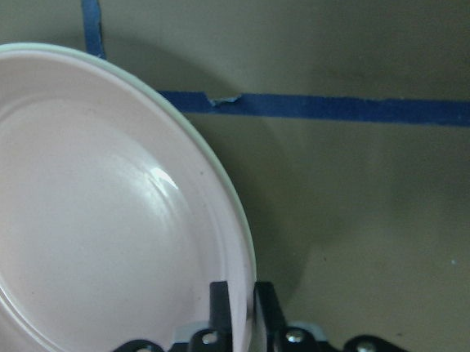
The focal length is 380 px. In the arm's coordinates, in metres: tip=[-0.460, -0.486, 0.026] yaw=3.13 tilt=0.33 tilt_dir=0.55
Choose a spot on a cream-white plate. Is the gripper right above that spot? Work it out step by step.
Cream-white plate: pixel (96, 218)
Spot straight below the gripper: (243, 297)
Error right in the picture ≈ -0.083 m
Error up in the picture ≈ 0.021 m
Picture right, in the arm's axes = (cos(yaw), sin(yaw)) = (cos(3.13), sin(3.13)) = (-1.000, 0.012)
Picture up, in the arm's axes = (-sin(yaw), cos(yaw)) = (-0.012, -1.000)
Move = error right × picture right + error up × picture up = -0.083 × (-1.000, 0.012) + 0.021 × (-0.012, -1.000) = (0.083, -0.022) m
Goal = tip + move = (-0.460, -0.486) + (0.083, -0.022) = (-0.377, -0.508) m
Length of the move = √(0.083² + (-0.022)²) = 0.086 m
Lined up (within 0.02 m)? 0.086 ≥ 0.02, so no
